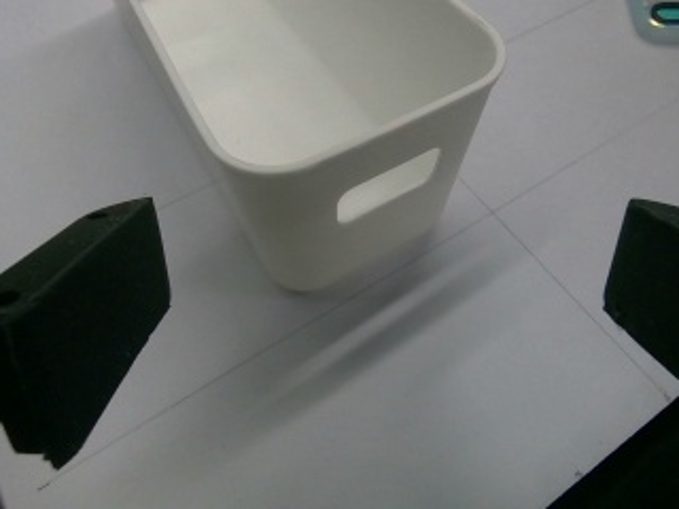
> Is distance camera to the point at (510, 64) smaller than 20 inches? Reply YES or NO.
YES
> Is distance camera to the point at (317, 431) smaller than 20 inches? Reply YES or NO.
YES
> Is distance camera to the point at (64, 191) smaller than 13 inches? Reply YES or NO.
YES
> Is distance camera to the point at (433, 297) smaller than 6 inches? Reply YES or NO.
NO
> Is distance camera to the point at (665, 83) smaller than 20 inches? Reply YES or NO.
YES
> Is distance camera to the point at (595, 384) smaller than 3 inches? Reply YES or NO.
NO
